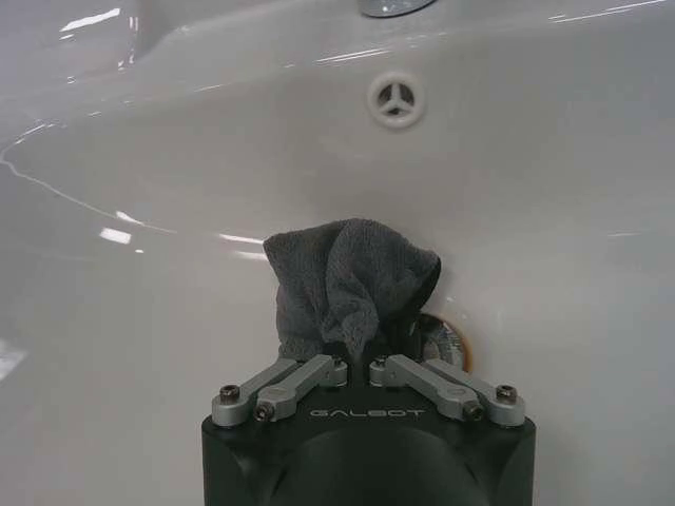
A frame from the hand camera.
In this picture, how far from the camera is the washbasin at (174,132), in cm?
Around 25cm
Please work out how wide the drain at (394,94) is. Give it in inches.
Around 1in
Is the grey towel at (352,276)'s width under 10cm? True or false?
True
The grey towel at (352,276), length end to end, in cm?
Around 8cm
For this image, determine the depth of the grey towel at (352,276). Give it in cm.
Around 19cm
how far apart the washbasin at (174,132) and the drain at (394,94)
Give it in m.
Around 0.13m
